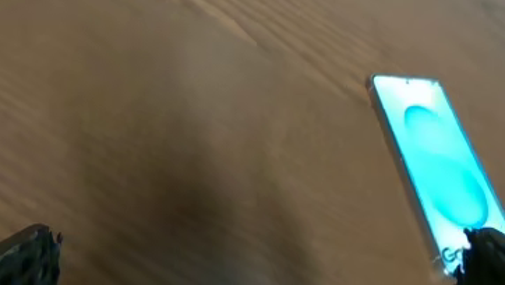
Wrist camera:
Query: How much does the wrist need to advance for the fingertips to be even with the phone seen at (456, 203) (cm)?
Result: 15.9 cm
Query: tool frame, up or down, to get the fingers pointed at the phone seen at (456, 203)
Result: down
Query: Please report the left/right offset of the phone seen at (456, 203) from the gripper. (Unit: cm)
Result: 12.6 cm right
